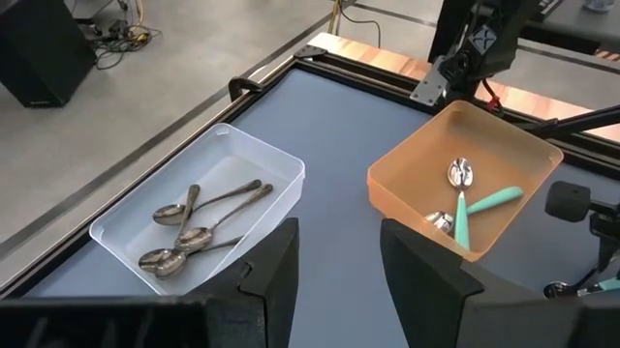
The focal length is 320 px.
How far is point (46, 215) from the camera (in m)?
1.506
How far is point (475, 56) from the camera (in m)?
0.516
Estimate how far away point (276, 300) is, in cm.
6.8
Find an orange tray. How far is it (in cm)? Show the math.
Pixel: (407, 174)
Opposite edges: (412, 134), (514, 217)
Span in the image = sqrt((514 - 412)**2 + (217 - 134)**2) = 132 px
Physical span ~ 20.0 cm
Distance = focal length * physical span / span in the image = 320 * 20.0 / 132 = 48.5 cm
